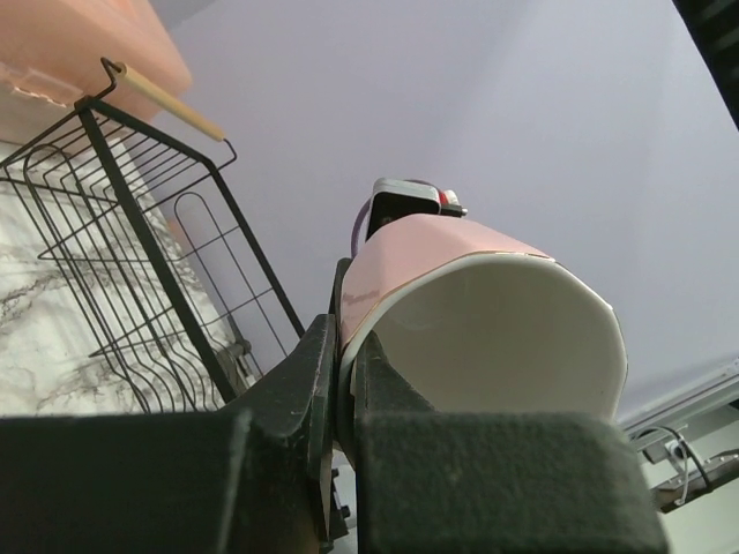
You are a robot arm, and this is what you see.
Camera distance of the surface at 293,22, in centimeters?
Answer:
80.6 cm.
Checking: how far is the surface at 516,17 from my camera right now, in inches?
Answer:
30.4 in.
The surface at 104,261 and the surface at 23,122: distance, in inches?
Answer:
7.1 in.
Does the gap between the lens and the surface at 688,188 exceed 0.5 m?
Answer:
Yes.
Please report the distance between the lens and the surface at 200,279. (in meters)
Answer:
0.841 m.
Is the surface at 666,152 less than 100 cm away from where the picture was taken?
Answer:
Yes.
